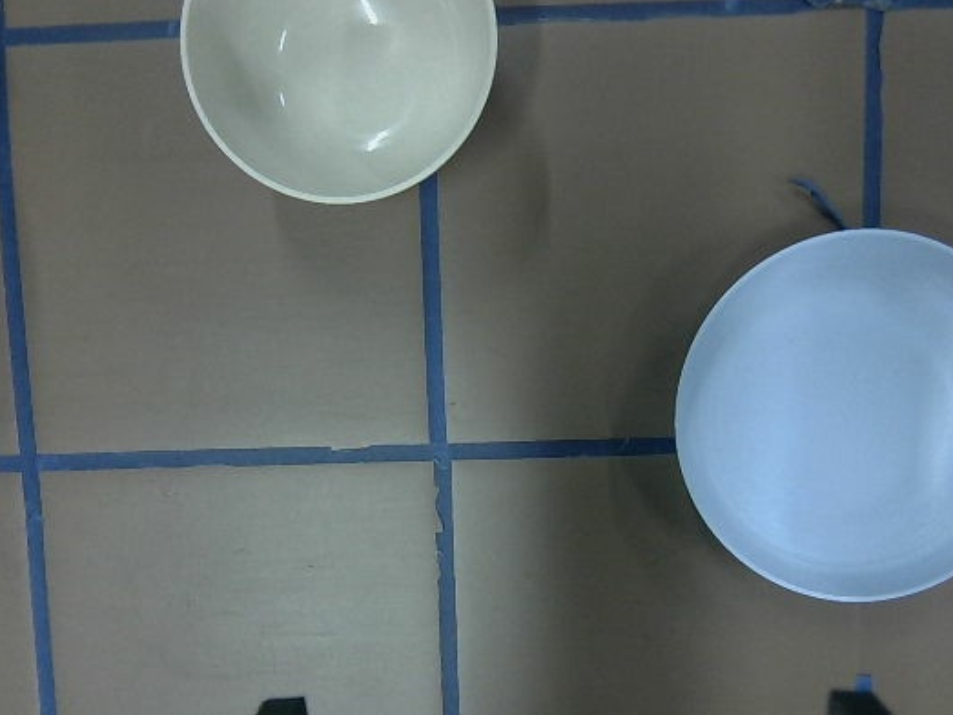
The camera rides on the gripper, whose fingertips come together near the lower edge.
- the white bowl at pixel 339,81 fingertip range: 39.4 centimetres
